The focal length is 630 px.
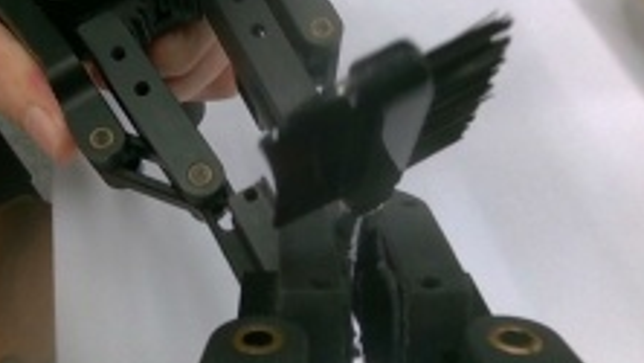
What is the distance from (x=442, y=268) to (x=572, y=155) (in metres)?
0.208

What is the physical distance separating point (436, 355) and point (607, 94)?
0.777 feet

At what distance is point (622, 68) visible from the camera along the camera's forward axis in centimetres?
28.3

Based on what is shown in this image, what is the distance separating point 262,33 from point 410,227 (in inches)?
2.87

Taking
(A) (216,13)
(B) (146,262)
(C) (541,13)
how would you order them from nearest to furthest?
(A) (216,13), (B) (146,262), (C) (541,13)

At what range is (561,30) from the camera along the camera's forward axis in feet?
0.978

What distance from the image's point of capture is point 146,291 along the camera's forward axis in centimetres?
27.3

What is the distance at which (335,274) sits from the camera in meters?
0.083

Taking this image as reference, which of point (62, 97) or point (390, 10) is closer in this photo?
point (62, 97)

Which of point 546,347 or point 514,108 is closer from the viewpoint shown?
point 546,347

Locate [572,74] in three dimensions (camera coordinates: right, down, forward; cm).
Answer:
(11.1, -4.7, 28.6)

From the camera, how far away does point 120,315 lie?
0.270 metres

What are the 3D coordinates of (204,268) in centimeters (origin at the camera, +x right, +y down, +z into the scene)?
(-5.2, 3.8, 27.3)

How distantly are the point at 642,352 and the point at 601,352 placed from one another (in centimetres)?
1.3

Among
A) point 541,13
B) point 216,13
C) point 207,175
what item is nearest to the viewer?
point 207,175

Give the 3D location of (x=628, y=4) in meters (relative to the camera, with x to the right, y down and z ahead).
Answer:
(0.140, -0.081, 0.298)

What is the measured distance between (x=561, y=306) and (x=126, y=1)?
18.7cm

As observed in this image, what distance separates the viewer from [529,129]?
0.910ft

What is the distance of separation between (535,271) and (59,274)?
0.208m

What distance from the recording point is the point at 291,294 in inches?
3.08

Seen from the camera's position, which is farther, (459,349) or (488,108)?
(488,108)

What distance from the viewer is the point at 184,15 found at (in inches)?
6.32

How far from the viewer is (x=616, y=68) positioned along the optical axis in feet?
0.931
